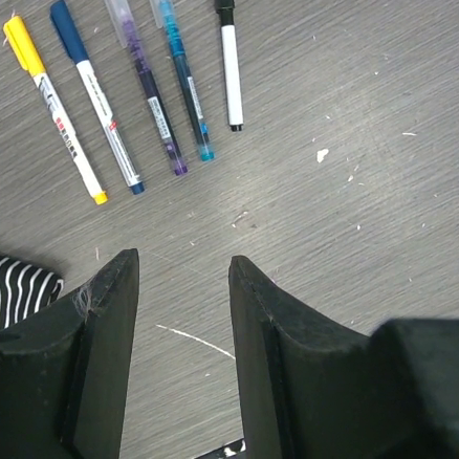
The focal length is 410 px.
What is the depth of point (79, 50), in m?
0.280
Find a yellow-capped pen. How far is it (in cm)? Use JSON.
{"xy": [23, 47], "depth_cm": 27.8}
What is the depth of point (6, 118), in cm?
29.8
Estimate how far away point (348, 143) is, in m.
0.299
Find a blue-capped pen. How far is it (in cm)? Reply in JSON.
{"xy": [61, 16], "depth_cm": 27.5}
